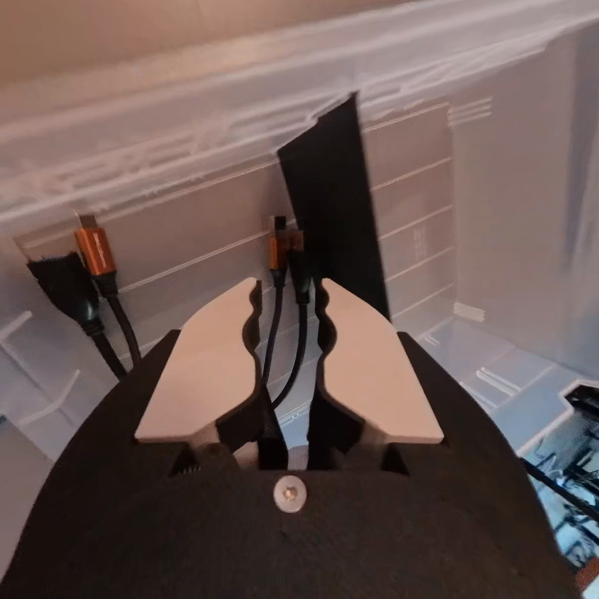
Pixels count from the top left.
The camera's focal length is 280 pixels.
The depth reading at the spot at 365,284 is 13 cm.
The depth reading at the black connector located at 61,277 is 12 cm.
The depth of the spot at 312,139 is 12 cm.
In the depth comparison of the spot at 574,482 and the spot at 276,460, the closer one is the spot at 276,460.
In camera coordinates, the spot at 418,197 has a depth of 21 cm.
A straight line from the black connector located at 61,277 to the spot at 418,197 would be 22 cm long.
